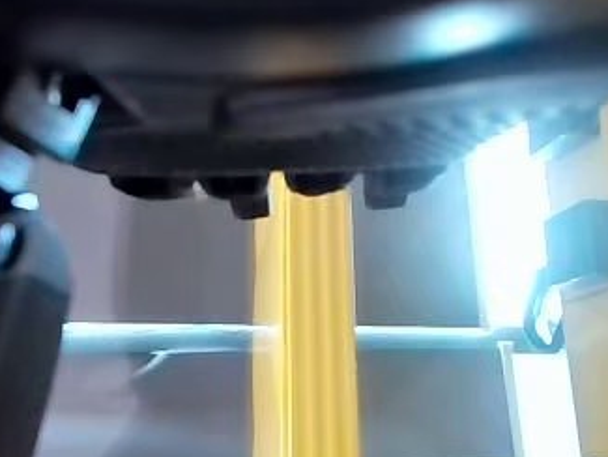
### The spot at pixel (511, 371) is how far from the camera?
96.4 centimeters

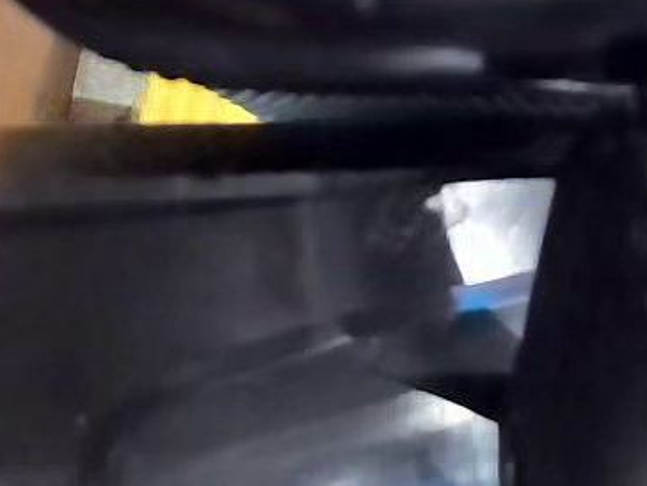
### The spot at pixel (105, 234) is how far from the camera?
8.9 centimeters

